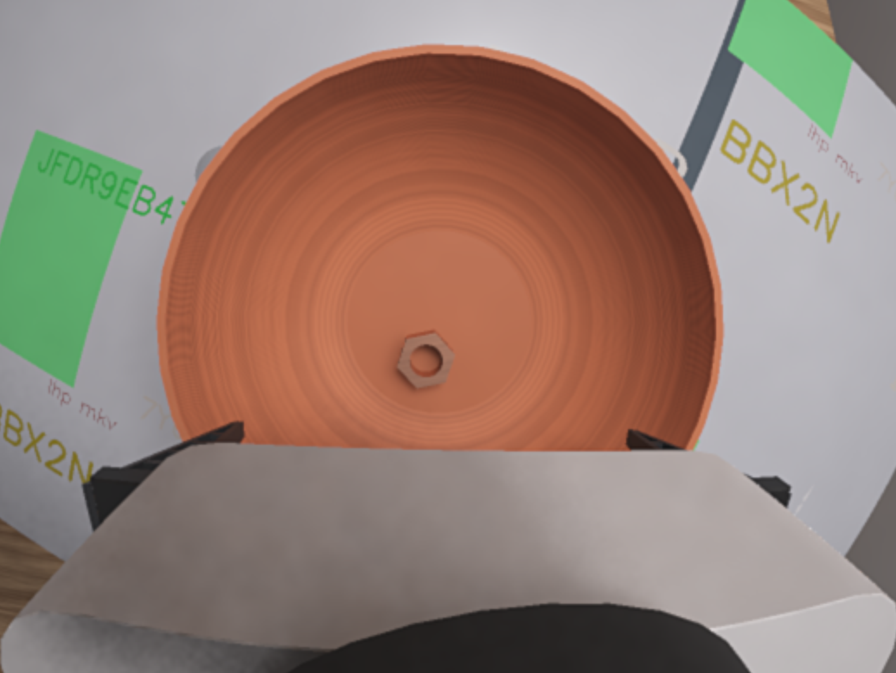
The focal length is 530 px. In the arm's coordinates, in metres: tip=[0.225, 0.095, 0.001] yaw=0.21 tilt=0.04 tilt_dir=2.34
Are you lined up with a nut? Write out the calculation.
Nut: at (431, 374)
Spot straight below the gripper: (432, 378)
Gap right in the picture ≈ 0.000 m
Gap up in the picture ≈ 0.001 m
Picture right, in the arm's axes = (cos(yaw), sin(yaw)) = (cos(0.21), sin(0.21)) = (0.978, 0.208)
Picture up, in the arm's axes = (-sin(yaw), cos(yaw)) = (-0.208, 0.978)
Move = gap right · picture right + gap up · picture up = 0.000 · (0.978, 0.208) + 0.001 · (-0.208, 0.978) = (0.000, 0.001) m
New position = tip + move = (0.225, 0.095) + (0.000, 0.001) = (0.225, 0.096) m
Distance to move = √(0.000² + 0.001²) = 0.001 m
Lined up (within 0.02 m)? 0.001 < 0.02, so yes
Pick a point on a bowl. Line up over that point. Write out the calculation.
Bowl: at (452, 246)
Spot straight below the gripper: (432, 378)
Gap right in the picture ≈ 0.007 m
Gap up in the picture ≈ 0.050 m
Picture right, in the arm's axes = (cos(yaw), sin(yaw)) = (cos(0.21), sin(0.21)) = (0.978, 0.208)
Picture up, in the arm's axes = (-sin(yaw), cos(yaw)) = (-0.208, 0.978)
Move = gap right · picture right + gap up · picture up = 0.007 · (0.978, 0.208) + 0.050 · (-0.208, 0.978) = (-0.004, 0.050) m
New position = tip + move = (0.225, 0.095) + (-0.004, 0.050) = (0.221, 0.145) m
Distance to move = √((-0.004)² + 0.050²) = 0.050 m
Lined up already (within 0.02 m)? 0.050 ≥ 0.02, so no
